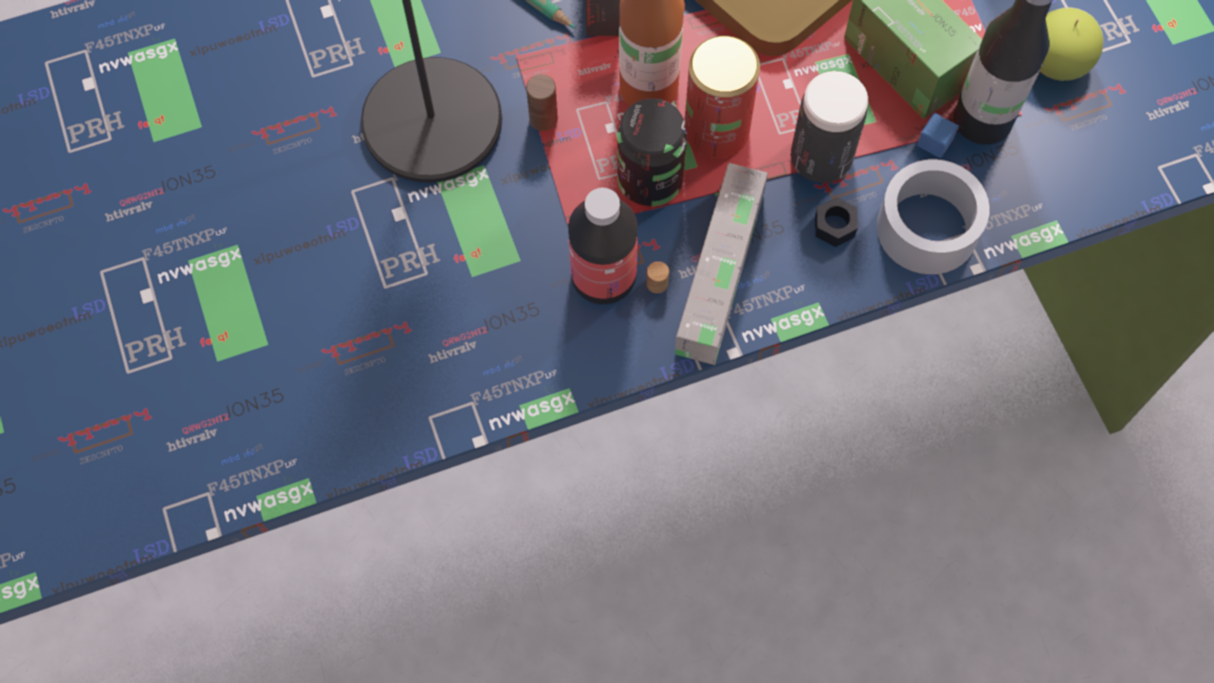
the can at (721, 96) grasp width	0.06m
required jaw opening for the bottle at (602, 248)	0.06m
the cube at (937, 135) camera depth	1.48m
